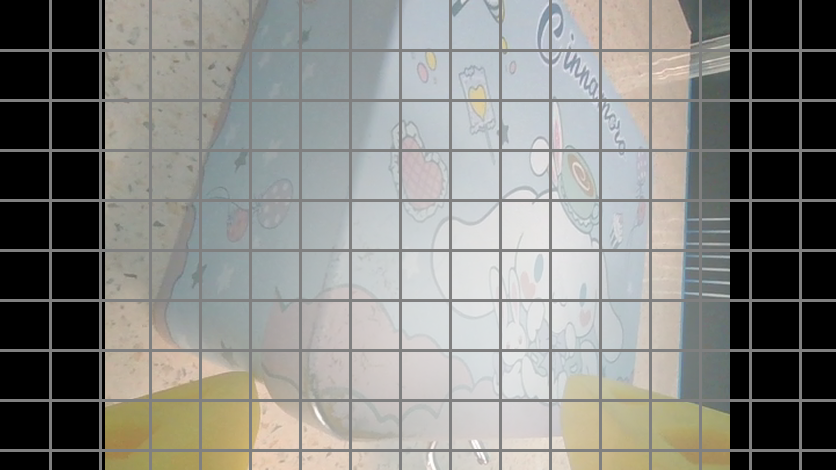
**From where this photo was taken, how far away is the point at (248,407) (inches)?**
About 3in.

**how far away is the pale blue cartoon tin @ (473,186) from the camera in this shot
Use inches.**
About 4in.

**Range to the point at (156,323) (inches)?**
About 5in.

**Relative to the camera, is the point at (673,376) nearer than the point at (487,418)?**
No.

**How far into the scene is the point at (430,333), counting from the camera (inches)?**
About 4in.

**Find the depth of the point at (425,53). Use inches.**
About 4in.

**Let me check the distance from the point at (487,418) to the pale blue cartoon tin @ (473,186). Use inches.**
About 2in.

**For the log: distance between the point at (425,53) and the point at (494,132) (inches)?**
About 1in.

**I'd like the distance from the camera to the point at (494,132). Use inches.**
About 4in.

